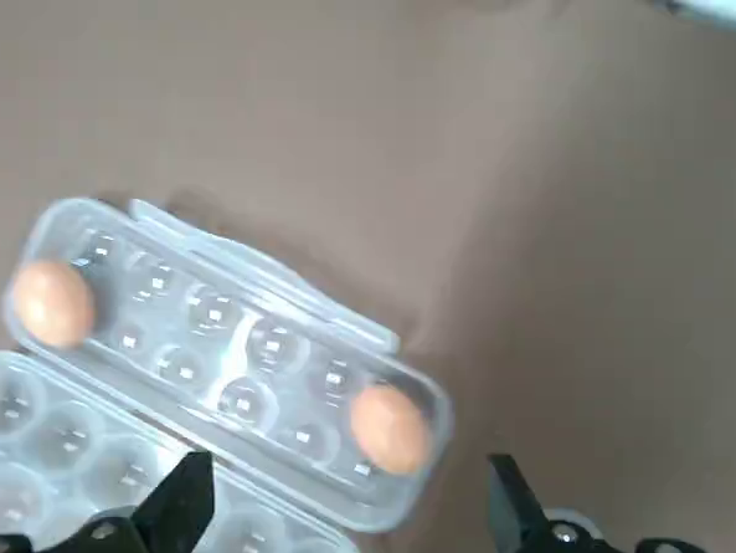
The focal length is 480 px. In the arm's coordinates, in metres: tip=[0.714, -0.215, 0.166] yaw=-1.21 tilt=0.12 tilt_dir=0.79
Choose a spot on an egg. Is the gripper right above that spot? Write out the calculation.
Egg: at (51, 297)
Where the gripper would land: (382, 376)
Error right in the picture ~ -0.208 m
Error up in the picture ~ 0.053 m
Picture right, in the arm's axes = (cos(yaw), sin(yaw)) = (cos(-1.21), sin(-1.21)) = (0.353, -0.936)
Picture up, in the arm's axes = (-sin(yaw), cos(yaw)) = (0.936, 0.353)
Move = error right * picture right + error up * picture up = -0.208 * (0.353, -0.936) + 0.053 * (0.936, 0.353) = (-0.024, 0.213) m
Goal = tip + move = (0.714, -0.215) + (-0.024, 0.213) = (0.690, -0.002) m
Length of the move = sqrt((-0.024)**2 + 0.213**2) = 0.214 m
Lined up (within 0.02 m)? 0.214 >= 0.02, so no
